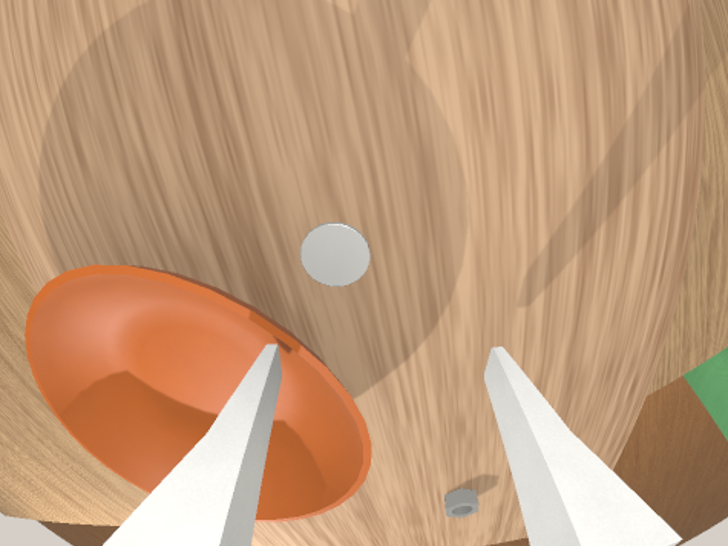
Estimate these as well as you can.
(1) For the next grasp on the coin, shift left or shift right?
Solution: With respect to the fingers, the coin is located on the left.
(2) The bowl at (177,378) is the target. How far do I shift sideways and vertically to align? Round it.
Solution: The in-plane displacement between the gripper axis and the bowl amounts to 9 centimetres left and 2 centimetres down.
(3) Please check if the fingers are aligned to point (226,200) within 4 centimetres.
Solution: No.
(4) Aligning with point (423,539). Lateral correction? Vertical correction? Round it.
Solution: Centering the claw on point (423,539) means moving it 3 centimetres right and 20 centimetres down.
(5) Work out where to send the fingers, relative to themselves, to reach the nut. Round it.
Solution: Relative to the gripper's fingertips, the nut is positioned 5 centimetres right, 11 centimetres down and 1 centimetre forward.
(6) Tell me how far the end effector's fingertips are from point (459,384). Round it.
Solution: Point (459,384) sits 4 centimetres from the gripper's fingertips.
